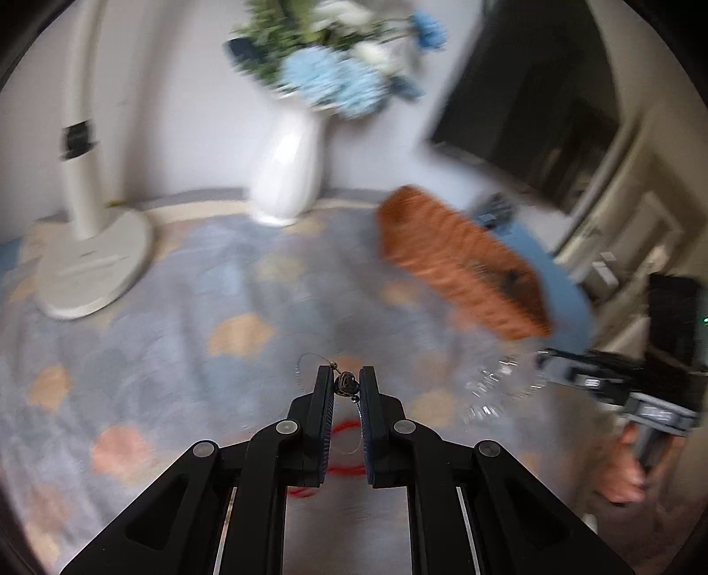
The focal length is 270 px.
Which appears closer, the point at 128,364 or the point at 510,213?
the point at 128,364

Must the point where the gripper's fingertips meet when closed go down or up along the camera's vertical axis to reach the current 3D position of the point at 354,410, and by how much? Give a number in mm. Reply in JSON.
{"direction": "down", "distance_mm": 55}

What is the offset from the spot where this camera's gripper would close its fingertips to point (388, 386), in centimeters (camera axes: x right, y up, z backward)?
(3.6, -4.3, -10.6)

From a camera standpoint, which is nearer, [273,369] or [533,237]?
[273,369]

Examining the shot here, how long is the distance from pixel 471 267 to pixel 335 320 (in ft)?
0.926

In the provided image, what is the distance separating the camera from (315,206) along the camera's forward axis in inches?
15.09

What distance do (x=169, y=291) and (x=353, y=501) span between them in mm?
237

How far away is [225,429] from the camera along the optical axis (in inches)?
6.49

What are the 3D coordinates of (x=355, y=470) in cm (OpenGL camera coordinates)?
(0.6, -12.6, -17.5)

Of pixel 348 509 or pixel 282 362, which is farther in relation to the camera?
pixel 282 362

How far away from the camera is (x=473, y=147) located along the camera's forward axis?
348 millimetres

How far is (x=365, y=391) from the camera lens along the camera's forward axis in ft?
0.326

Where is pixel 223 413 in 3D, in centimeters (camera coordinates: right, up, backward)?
(-9.1, -8.2, -17.2)

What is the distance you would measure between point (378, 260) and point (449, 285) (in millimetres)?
98

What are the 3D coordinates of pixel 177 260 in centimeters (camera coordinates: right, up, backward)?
(-17.8, 4.1, -24.2)

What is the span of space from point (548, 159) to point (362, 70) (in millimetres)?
535

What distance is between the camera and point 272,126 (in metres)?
0.301

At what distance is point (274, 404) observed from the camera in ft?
0.629

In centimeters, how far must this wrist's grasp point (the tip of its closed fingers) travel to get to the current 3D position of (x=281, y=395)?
9.4

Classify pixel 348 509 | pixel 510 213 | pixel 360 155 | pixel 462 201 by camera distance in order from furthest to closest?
pixel 462 201, pixel 510 213, pixel 360 155, pixel 348 509

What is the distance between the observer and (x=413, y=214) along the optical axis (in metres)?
0.440

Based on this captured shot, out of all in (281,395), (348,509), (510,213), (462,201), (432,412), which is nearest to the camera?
(348,509)

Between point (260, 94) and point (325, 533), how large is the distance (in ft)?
1.458

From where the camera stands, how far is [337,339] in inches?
9.95

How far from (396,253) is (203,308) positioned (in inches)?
9.18

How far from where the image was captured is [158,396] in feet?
0.518

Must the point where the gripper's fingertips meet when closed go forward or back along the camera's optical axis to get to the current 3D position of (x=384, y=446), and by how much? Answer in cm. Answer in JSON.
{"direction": "back", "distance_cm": 5.7}
